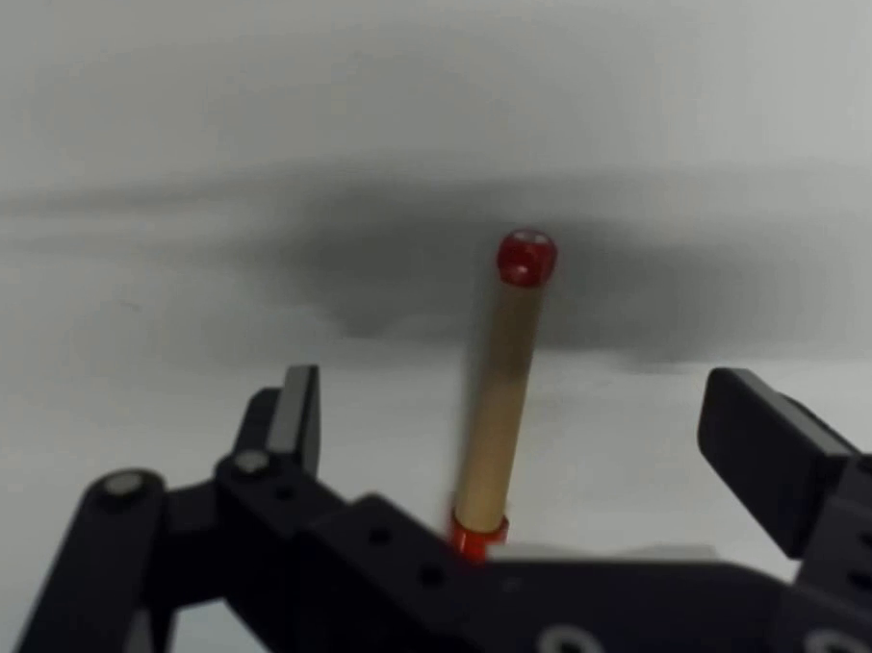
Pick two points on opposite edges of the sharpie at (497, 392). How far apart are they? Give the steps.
True size ≈ 1.6 cm
Endpoints: (469, 388), (526, 398)
Size in the image = √((526 − 469)² + (398 − 388)²) = 58 px
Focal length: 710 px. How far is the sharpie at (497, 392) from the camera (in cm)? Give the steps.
Distance = focal length × true size / size in the image = 710 × 1.6 / 58 = 19.6 cm
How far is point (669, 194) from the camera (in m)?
0.170
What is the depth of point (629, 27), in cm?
15.6
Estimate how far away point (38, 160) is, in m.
0.192
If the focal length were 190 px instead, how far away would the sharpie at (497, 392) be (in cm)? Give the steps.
Distance = focal length × true size / size in the image = 190 × 1.6 / 58 = 5.2 cm
